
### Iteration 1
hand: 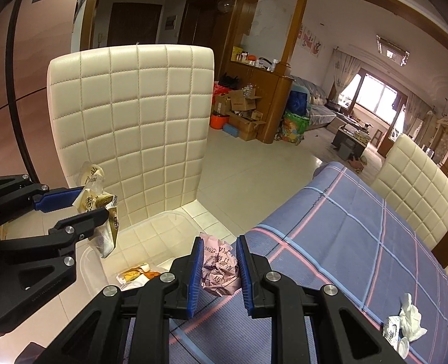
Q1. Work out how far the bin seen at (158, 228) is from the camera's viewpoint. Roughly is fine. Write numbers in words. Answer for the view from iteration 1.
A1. Fifty-five centimetres

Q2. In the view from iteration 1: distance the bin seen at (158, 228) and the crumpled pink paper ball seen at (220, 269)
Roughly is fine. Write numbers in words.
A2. Fifty centimetres


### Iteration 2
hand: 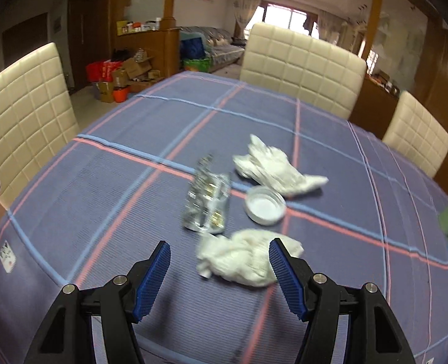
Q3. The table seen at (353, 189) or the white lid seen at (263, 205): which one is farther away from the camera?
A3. The table


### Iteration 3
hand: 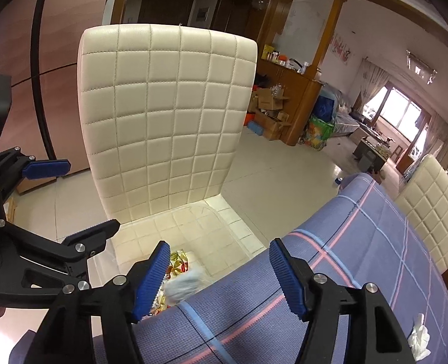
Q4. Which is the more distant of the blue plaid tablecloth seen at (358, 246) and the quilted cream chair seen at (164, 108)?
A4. The quilted cream chair

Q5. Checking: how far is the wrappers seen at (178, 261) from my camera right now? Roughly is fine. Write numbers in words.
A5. Thirty-five centimetres

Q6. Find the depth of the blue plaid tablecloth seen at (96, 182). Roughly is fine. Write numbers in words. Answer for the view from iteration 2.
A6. Eighteen centimetres

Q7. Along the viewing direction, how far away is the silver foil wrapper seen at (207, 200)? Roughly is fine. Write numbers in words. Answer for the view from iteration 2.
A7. Seventeen centimetres

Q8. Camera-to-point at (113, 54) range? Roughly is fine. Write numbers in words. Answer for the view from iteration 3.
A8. Twenty-two centimetres

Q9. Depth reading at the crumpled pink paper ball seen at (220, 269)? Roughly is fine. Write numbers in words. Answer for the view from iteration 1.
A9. Ten centimetres

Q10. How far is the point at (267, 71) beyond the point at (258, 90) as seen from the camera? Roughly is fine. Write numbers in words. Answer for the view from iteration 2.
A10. Nine centimetres

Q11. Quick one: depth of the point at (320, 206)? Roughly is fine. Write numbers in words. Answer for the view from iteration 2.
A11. Twenty centimetres

